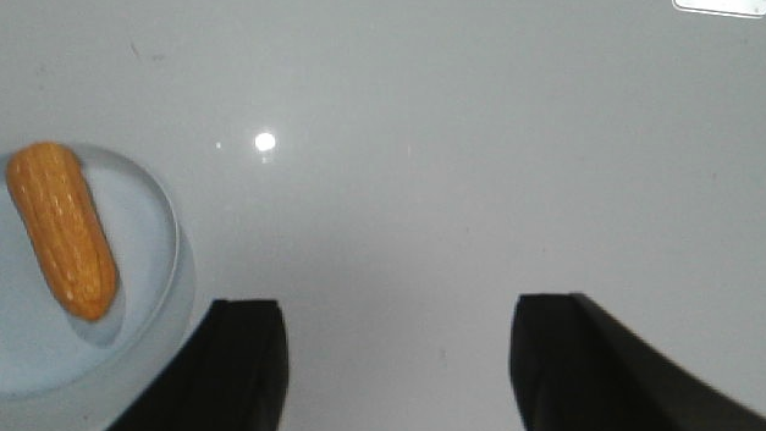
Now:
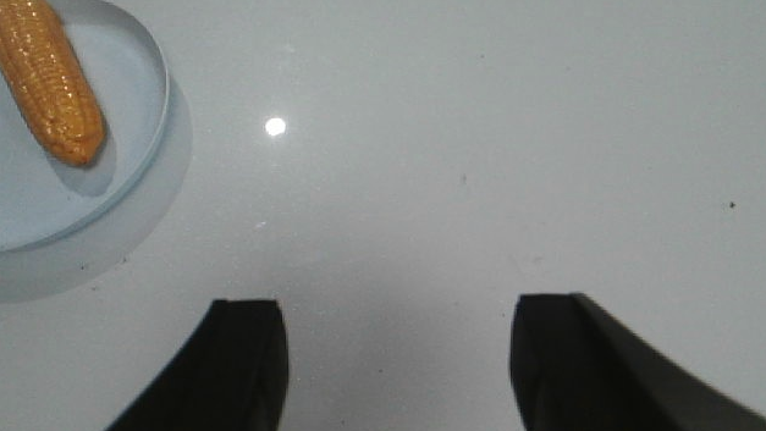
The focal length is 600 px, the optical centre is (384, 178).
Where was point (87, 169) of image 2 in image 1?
[98, 319]
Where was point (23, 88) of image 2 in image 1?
[47, 250]
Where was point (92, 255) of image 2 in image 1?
[98, 406]
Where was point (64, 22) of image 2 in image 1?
[82, 165]
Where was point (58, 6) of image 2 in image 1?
[78, 152]
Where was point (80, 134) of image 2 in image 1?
[96, 296]
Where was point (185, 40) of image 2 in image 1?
[194, 191]
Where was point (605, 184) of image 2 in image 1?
hidden
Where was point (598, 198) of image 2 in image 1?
hidden
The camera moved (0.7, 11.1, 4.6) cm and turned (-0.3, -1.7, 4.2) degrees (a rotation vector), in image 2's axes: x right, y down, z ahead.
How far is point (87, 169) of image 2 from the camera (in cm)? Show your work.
Match in image 1: (98, 319)
Lens distortion: small
Without the rotation = (98, 319) rotated by (0.3, 1.7, -4.2) degrees = (131, 333)
Parallax in y = 333 − 169 = 164 px
Pixels from centre = 333 − 178 = 155 px
Depth = (focal length × move down − pixels from centre × move ahead) / parallax = (600 × 11.1 − 155 × 4.6) / 164 = (6660 − 713) / 164 = 5947 / 164 = 36.3 cm
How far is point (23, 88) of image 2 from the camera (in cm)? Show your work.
Match in image 1: (47, 250)
Lens distortion: small
Without the rotation = (47, 250) rotated by (0.3, 1.7, -4.2) degrees = (76, 269)
Parallax in y = 269 − 88 = 181 px
Pixels from centre = 269 − 178 = 91 px
Depth = (focal length × move down − pixels from centre × move ahead) / parallax = (600 × 11.1 − 91 × 4.6) / 181 = (6660 − 418.6) / 181 = 6241.4 / 181 = 34.5 cm
